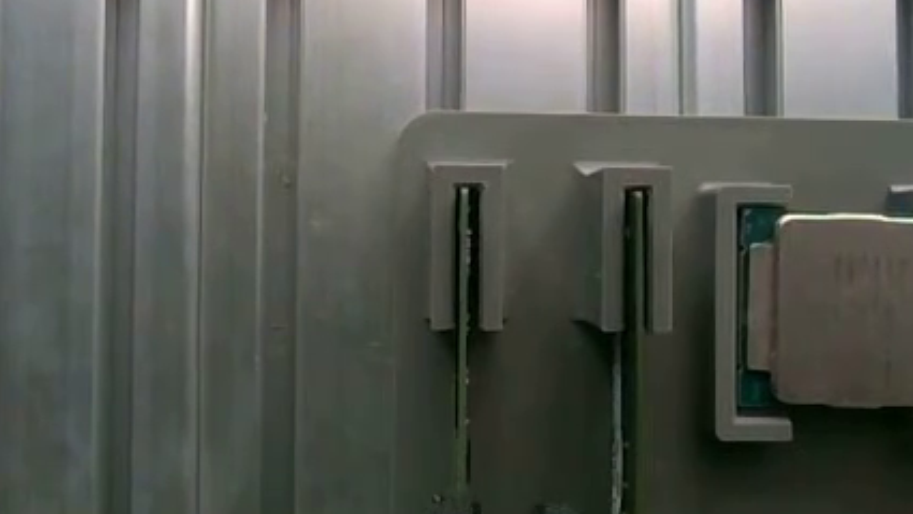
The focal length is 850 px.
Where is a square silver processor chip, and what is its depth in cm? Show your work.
Location: (856, 336)
Edges: (857, 216), (857, 407)
Size in the image = 407 - 216 = 191 px
True size ~ 4.3 cm
Depth = focal length * true size / size in the image = 850 * 4.3 / 191 = 19.1 cm
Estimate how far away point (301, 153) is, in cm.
20.7
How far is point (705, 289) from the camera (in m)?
0.200
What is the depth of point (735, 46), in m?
0.213
